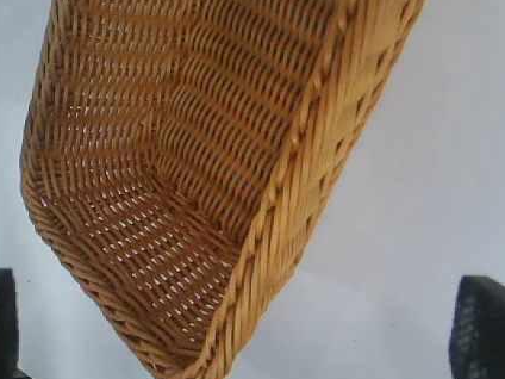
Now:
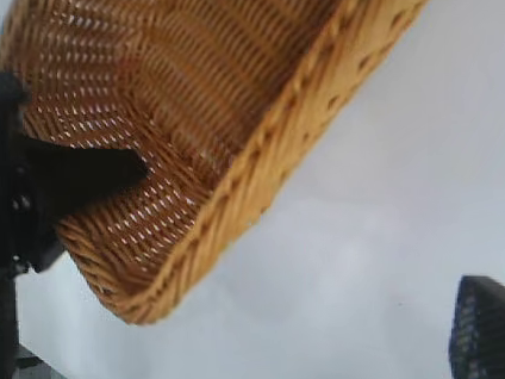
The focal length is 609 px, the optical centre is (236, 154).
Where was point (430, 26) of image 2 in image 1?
[420, 50]
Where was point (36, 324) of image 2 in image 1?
[29, 346]
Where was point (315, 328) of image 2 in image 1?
[309, 349]
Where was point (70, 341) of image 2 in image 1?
[64, 363]
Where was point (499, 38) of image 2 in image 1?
[488, 62]
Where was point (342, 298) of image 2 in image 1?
[336, 319]
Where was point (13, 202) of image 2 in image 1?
moved
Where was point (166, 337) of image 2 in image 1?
hidden
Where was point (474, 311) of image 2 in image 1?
on the gripper
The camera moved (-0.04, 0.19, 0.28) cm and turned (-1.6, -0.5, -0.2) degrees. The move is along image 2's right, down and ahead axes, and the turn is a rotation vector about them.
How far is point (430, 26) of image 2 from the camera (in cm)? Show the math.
In image 1: (420, 50)
Lens distortion: small
Corrected for the turn = (420, 50) rotated by (1.6, 0.5, 0.2) degrees = (427, 33)
Shift in y = 33 - 26 = 7 px, too small to triangulate
Depth ≈ 27.4 cm
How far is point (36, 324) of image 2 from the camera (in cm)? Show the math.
In image 1: (29, 346)
Lens distortion: small
Corrected for the turn = (29, 346) rotated by (1.6, 0.5, 0.2) degrees = (36, 326)
Shift in y = 326 - 324 = 2 px, too small to triangulate
Depth ≈ 53.3 cm
